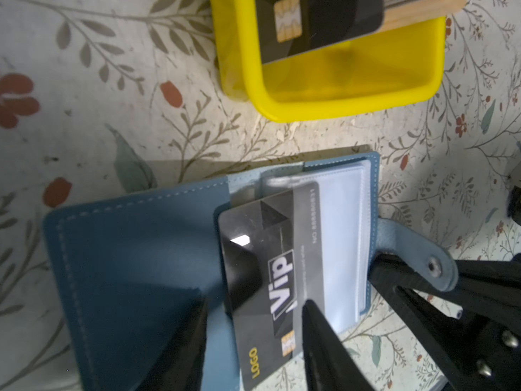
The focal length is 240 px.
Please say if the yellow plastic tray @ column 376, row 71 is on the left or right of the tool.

right

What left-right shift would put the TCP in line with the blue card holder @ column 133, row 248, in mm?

left: 41 millimeters

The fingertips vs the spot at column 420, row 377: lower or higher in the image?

higher

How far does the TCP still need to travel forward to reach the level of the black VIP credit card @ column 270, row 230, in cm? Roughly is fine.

2 centimeters

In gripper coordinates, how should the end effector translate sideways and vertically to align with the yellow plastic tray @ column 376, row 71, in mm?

right: 61 millimeters / up: 79 millimeters

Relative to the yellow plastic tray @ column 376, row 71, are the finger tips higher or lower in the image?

lower

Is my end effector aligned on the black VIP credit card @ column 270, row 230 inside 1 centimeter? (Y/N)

N

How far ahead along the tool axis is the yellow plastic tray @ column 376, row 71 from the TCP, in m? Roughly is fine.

0.06 meters

